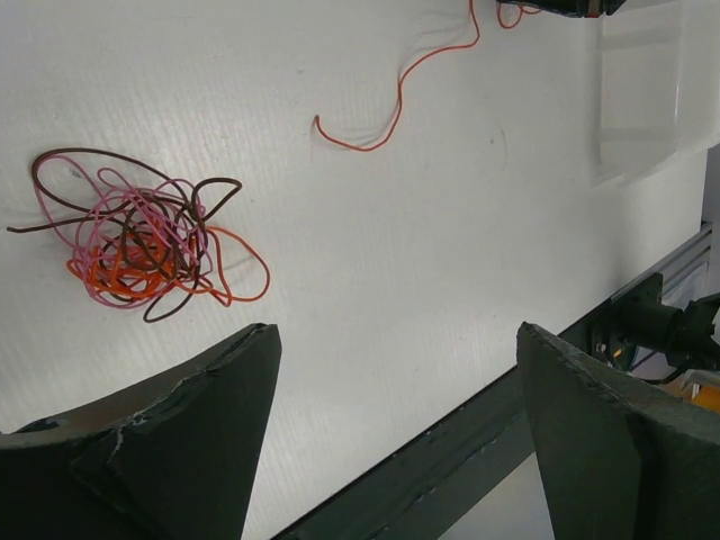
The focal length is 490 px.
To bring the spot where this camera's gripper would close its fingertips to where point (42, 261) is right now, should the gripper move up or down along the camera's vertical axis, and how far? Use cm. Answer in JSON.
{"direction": "up", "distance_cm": 2.4}

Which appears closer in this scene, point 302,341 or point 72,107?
point 72,107

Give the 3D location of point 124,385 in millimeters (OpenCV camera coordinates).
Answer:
(-126, 62, 271)

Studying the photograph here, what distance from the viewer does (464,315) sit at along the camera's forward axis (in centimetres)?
42.7

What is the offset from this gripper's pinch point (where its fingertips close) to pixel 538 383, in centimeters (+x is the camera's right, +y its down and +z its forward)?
(3.5, 0.9, -2.6)

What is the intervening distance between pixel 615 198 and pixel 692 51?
0.167 m

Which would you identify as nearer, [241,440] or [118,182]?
[241,440]

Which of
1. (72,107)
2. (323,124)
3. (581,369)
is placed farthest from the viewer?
(323,124)

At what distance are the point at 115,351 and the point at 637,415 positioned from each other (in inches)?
10.12

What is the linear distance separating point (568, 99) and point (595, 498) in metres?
0.449

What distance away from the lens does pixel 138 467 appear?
75 millimetres

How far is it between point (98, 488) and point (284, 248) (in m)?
0.248

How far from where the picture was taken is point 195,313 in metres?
0.286

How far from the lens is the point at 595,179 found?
1.685 ft

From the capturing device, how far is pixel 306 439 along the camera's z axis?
352mm

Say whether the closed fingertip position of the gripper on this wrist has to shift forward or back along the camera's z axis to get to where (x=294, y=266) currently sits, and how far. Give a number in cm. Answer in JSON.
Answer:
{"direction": "forward", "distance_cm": 16.8}

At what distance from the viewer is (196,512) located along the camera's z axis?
9.4 cm

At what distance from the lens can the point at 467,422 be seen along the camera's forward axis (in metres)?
0.466

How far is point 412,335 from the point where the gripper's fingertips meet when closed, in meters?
0.249

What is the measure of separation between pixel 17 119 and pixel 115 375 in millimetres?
130

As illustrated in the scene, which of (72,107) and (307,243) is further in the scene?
(307,243)

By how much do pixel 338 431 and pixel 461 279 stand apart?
161 mm

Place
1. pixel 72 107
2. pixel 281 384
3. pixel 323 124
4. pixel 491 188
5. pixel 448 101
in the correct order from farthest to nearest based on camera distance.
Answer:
1. pixel 491 188
2. pixel 448 101
3. pixel 281 384
4. pixel 323 124
5. pixel 72 107

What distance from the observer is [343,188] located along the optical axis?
0.326 meters

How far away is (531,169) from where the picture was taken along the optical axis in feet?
1.452

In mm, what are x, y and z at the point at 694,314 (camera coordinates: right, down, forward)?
(399, 53, 545)

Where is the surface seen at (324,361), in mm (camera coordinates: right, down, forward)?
(-24, 65, 347)
